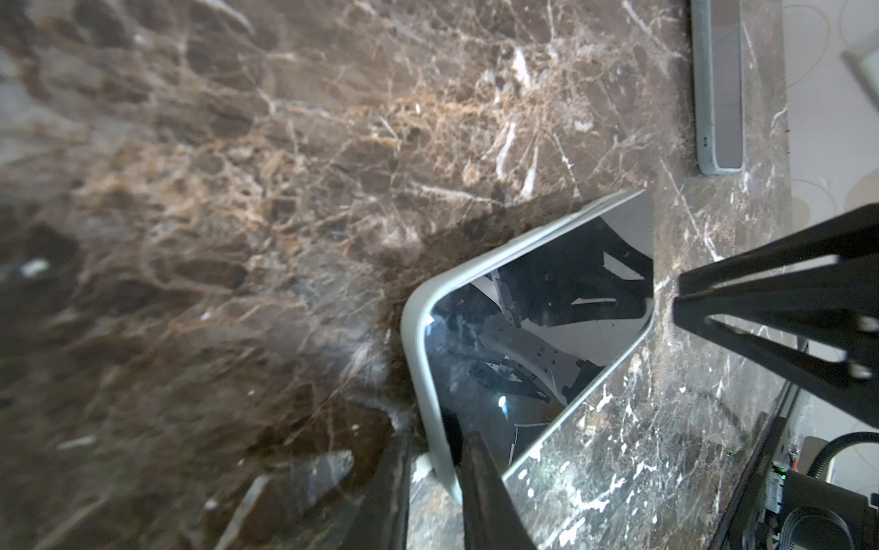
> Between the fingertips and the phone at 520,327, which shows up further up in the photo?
The phone at 520,327 is further up in the photo.
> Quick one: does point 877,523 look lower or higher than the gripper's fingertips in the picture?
Point 877,523 is lower in the picture.
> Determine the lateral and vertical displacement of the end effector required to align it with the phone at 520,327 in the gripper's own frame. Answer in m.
Move the gripper 0.031 meters right and 0.024 meters up.
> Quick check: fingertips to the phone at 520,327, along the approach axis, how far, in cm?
The phone at 520,327 is 2.7 centimeters ahead.
